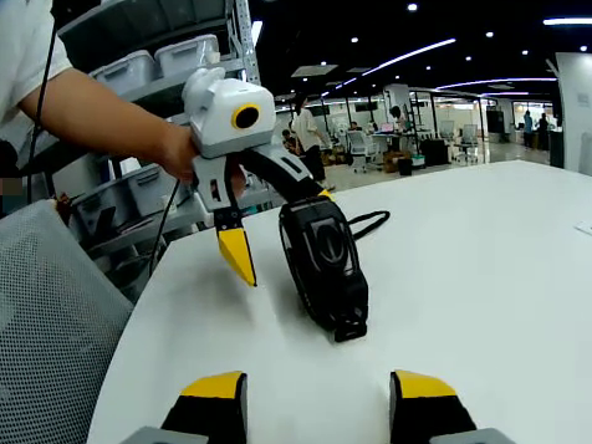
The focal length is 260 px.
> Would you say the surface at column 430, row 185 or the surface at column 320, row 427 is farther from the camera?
surface at column 430, row 185
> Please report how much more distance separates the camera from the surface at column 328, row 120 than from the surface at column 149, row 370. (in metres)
5.268
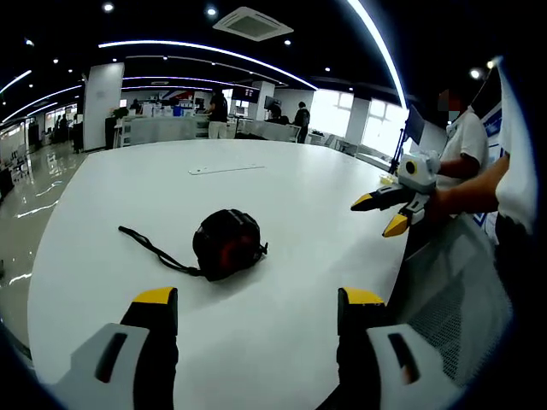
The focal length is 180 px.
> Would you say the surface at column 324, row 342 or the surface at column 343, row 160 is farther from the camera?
surface at column 343, row 160
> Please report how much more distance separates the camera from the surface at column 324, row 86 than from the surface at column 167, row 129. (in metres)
4.464
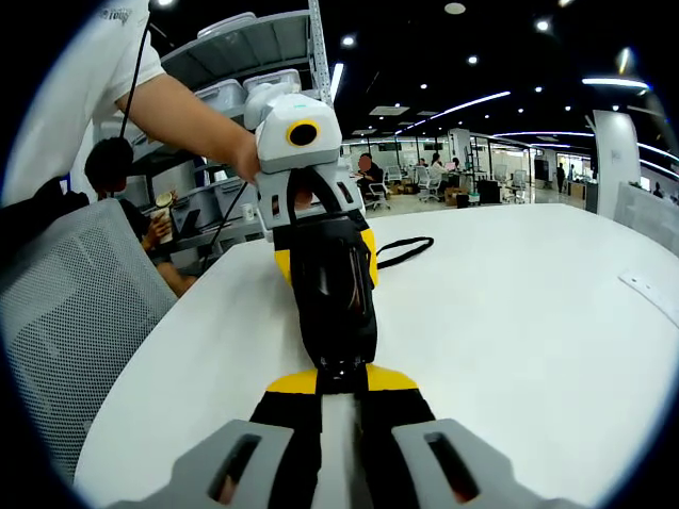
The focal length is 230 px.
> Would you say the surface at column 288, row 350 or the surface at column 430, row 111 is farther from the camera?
surface at column 430, row 111
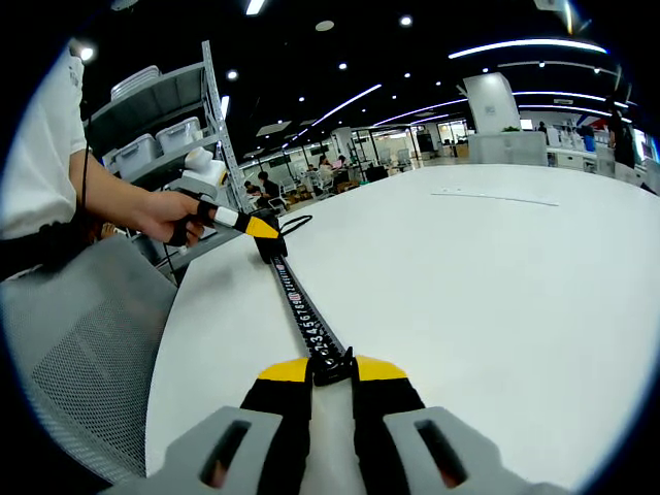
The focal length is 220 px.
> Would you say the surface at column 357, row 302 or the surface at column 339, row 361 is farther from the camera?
surface at column 357, row 302
